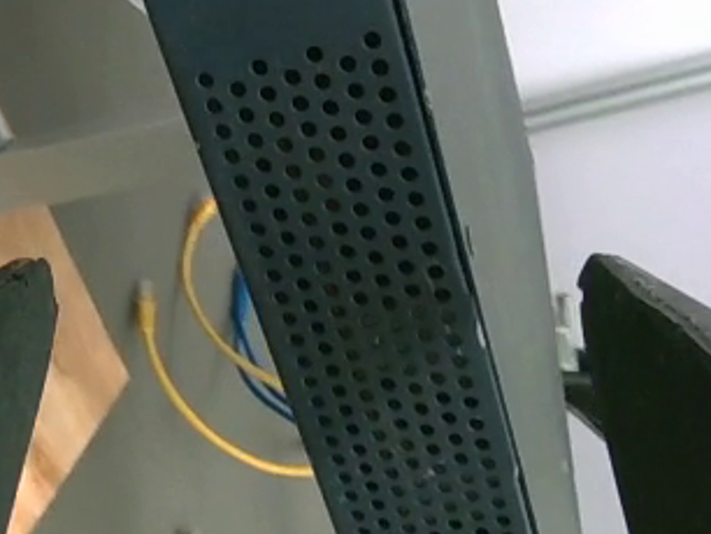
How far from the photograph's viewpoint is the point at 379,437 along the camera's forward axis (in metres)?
0.193

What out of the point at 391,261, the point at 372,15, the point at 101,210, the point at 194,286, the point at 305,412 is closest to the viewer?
the point at 372,15

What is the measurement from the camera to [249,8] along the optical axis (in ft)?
0.491

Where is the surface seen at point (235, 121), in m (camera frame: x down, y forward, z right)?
(-0.026, 0.161, -0.022)

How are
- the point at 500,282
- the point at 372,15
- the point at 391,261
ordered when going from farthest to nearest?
the point at 500,282, the point at 391,261, the point at 372,15

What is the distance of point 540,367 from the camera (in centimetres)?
29.3

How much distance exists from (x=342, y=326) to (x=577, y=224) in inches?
34.51

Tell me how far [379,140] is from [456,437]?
0.221 feet

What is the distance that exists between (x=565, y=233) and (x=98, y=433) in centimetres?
60.3

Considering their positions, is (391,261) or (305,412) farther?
(305,412)

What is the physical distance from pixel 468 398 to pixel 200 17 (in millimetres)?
91

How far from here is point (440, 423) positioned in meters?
0.188

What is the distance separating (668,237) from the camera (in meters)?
0.992

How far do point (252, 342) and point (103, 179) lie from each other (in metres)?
0.441

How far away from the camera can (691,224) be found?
989 mm

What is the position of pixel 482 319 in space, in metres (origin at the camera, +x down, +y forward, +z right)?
(0.010, 0.175, 0.024)

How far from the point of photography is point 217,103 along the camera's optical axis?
0.159 meters

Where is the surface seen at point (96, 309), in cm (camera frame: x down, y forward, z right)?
(2.8, 59.6, -17.1)

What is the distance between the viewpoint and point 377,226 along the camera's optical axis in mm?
168

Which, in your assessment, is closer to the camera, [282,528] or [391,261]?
[391,261]

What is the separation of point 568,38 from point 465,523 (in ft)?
2.613

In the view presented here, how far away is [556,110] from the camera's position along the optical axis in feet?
3.405

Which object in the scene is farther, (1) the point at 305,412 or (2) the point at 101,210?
(2) the point at 101,210
